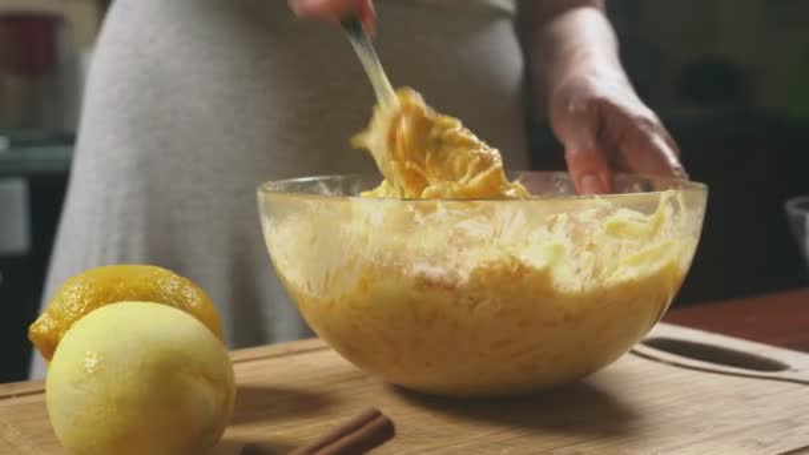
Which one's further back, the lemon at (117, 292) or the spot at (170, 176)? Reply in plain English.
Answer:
Of the lemon at (117, 292) and the spot at (170, 176), the more remote from the camera is the spot at (170, 176).
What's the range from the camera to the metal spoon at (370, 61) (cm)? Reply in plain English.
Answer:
Measured from the camera, the metal spoon at (370, 61) is 78.9 cm away.
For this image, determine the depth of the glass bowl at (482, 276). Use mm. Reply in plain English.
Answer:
Along the camera's viewing axis, the glass bowl at (482, 276) is 714 mm out.
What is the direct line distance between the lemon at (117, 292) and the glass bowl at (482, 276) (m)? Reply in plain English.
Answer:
Going straight from the lemon at (117, 292) to the glass bowl at (482, 276) covers 0.179 m.
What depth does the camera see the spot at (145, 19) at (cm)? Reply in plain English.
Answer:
Measured from the camera, the spot at (145, 19) is 103.7 cm away.
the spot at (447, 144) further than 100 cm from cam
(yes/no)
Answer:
no
